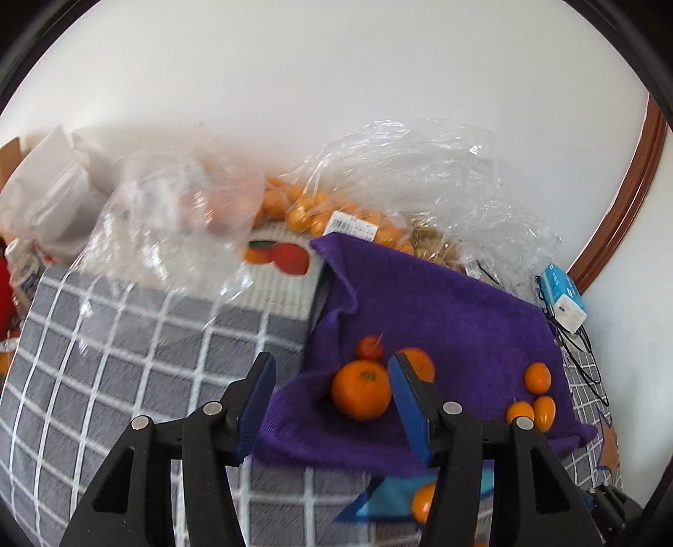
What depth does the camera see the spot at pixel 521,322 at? The camera is 29.8 cm from the spot at pixel 521,322.
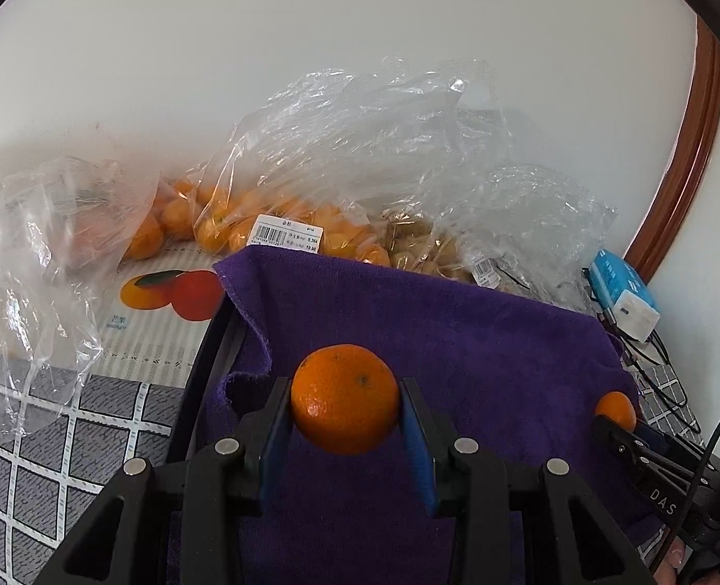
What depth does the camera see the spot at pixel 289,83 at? The camera is 25.1 cm from the spot at pixel 289,83.
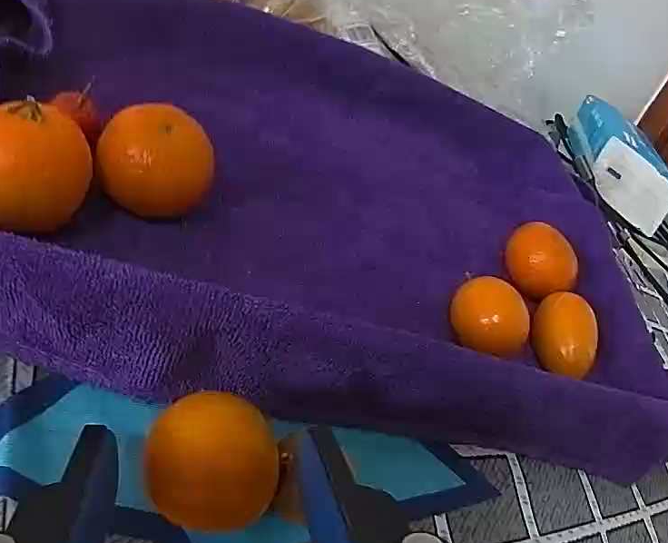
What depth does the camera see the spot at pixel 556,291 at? The camera is 24.5 cm from the spot at pixel 556,291.
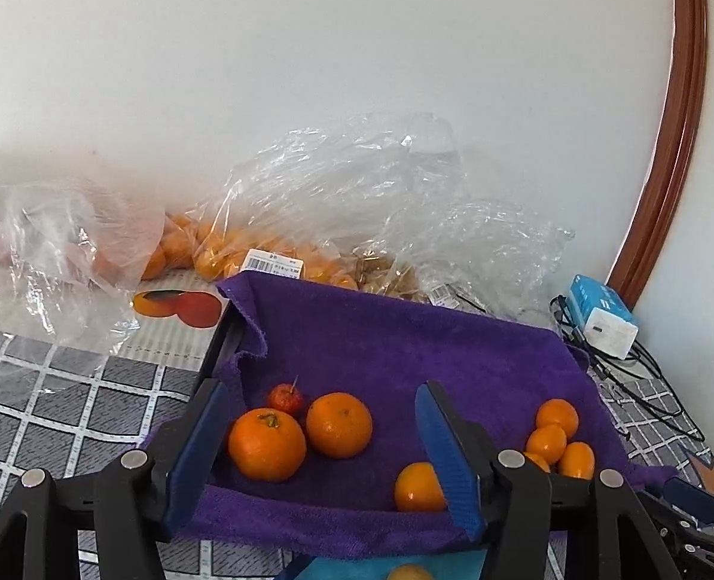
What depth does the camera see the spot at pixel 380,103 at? The camera is 38.9 cm from the spot at pixel 380,103.
